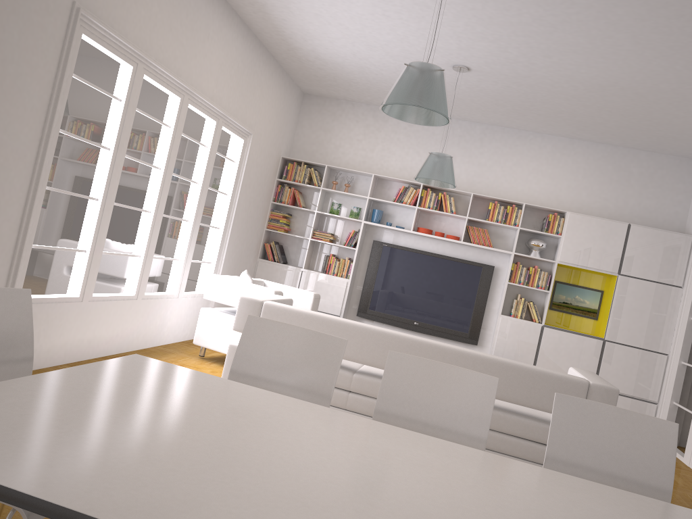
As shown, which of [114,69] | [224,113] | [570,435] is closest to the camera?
[570,435]

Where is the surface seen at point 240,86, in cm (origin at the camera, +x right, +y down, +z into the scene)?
(-116, -178, 663)

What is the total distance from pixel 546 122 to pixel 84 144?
5486 millimetres

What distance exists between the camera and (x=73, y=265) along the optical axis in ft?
15.0

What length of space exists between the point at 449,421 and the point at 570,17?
3.59 metres

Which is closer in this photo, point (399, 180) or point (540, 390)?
point (540, 390)

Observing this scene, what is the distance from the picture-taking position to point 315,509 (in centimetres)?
131

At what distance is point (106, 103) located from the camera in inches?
179

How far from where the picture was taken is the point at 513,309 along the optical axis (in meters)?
7.65

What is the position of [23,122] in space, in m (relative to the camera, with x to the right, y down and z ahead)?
(-2.00, -0.77, 3.73)

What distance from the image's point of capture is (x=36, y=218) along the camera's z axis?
4019 millimetres

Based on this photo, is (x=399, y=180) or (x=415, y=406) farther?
(x=399, y=180)

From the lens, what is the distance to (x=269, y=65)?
7292mm

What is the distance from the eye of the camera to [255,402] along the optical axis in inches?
81.1

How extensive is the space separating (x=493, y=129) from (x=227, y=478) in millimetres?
7496

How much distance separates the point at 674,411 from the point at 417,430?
18.5 feet

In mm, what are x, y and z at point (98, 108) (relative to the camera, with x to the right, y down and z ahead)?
(-1843, -1031, 4459)

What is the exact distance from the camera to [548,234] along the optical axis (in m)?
7.60

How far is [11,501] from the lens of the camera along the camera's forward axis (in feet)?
3.61

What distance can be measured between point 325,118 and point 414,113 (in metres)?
4.84

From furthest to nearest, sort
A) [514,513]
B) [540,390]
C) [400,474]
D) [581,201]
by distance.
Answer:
1. [581,201]
2. [540,390]
3. [400,474]
4. [514,513]

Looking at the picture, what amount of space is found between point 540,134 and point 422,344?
16.5 feet

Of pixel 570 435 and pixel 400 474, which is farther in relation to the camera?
pixel 570 435
